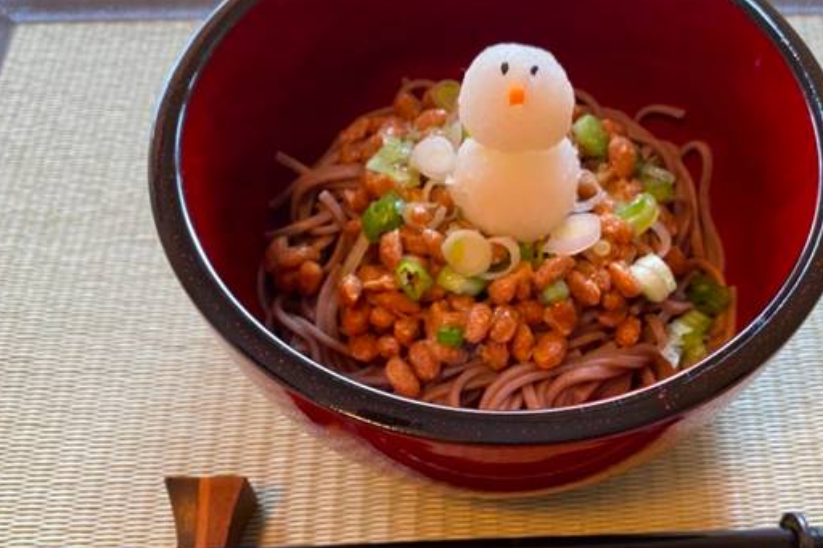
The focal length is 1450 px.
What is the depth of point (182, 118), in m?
0.350
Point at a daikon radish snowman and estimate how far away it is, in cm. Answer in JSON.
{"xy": [515, 143], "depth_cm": 34.8}
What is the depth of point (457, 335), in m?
0.369
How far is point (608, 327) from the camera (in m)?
0.383
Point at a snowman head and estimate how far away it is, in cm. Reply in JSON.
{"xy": [516, 98], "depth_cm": 33.5}
